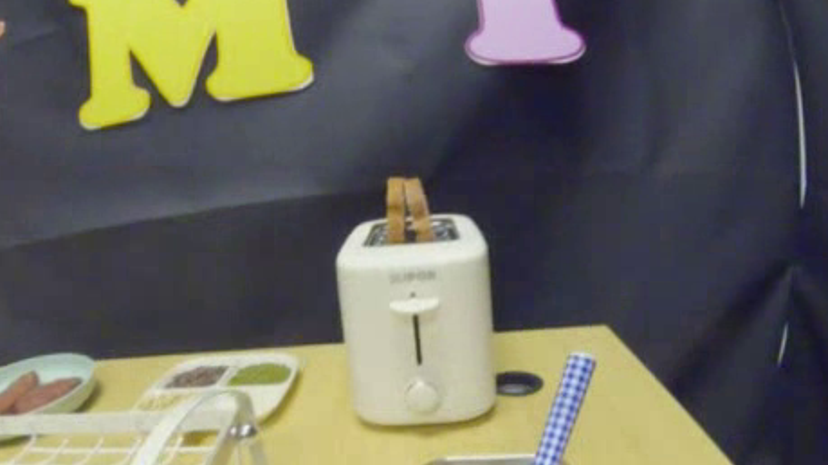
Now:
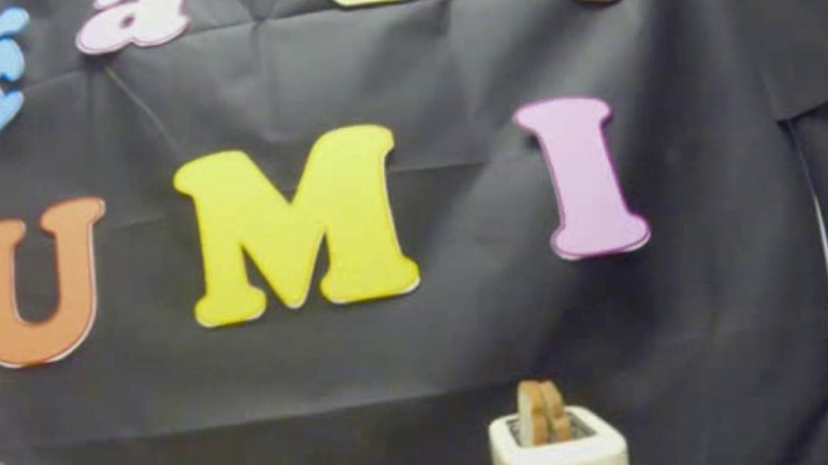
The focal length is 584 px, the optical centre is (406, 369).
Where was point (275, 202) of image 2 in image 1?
[167, 6]
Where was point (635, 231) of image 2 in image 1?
[567, 45]
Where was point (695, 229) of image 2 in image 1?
[644, 60]
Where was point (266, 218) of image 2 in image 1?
[156, 22]
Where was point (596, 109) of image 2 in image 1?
out of view
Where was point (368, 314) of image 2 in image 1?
[255, 113]
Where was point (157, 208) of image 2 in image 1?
[53, 22]
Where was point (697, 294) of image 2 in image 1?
[638, 126]
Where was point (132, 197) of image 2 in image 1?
[31, 16]
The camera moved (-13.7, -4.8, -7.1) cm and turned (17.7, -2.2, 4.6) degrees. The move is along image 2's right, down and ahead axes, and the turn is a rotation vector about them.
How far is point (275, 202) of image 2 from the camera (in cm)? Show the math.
Same point in image 1: (167, 6)
Lens distortion: too large to triangulate
Depth ~ 77.5 cm
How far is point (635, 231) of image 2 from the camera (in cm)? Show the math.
Same point in image 1: (567, 45)
Lens distortion: too large to triangulate
Depth ~ 78.7 cm
